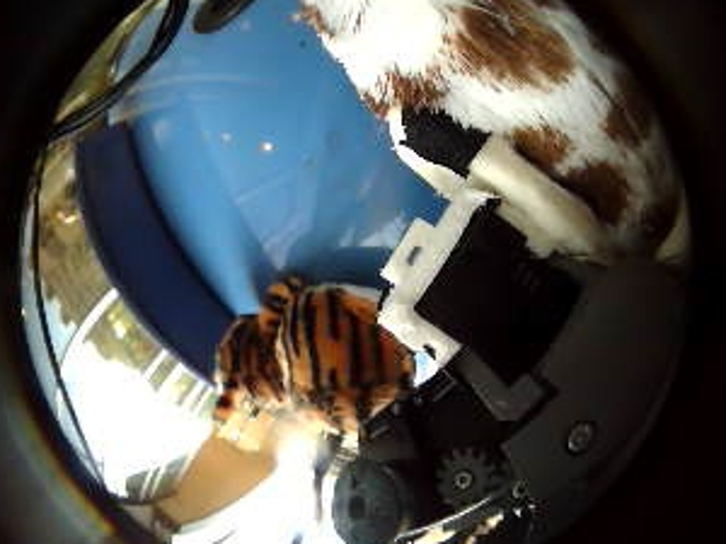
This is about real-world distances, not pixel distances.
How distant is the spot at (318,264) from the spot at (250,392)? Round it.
11 cm
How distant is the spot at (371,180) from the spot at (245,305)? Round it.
19 cm
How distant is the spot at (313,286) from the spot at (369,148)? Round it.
8 cm
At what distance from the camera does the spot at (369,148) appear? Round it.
6 cm
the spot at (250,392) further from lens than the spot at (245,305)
no
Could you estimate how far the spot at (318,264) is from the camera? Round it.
11 cm
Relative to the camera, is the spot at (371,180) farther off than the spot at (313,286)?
no
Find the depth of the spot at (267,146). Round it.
7 cm
